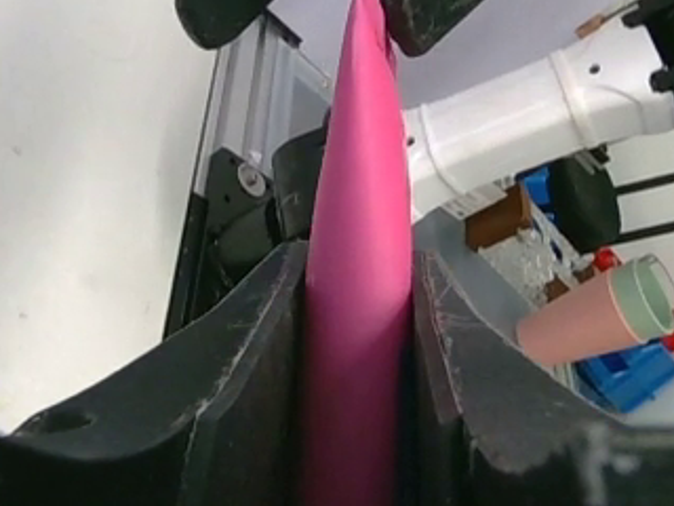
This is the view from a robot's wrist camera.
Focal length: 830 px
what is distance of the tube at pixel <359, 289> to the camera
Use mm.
120 mm

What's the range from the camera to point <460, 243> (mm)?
934 mm

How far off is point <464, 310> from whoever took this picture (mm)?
109 mm

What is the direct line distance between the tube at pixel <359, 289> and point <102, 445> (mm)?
60 mm

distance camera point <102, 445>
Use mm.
65 mm

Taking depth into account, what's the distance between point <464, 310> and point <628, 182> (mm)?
2486 mm

